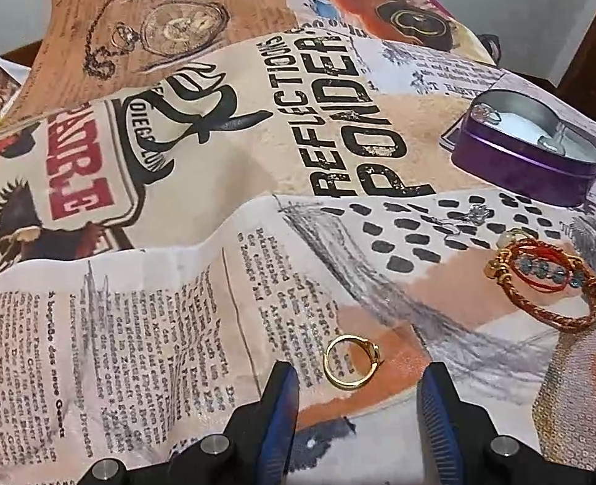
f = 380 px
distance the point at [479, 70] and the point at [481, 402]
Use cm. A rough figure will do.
34
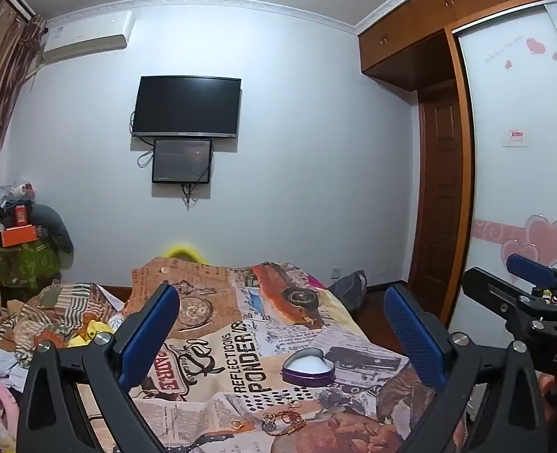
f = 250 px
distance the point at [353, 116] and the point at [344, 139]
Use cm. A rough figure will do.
24
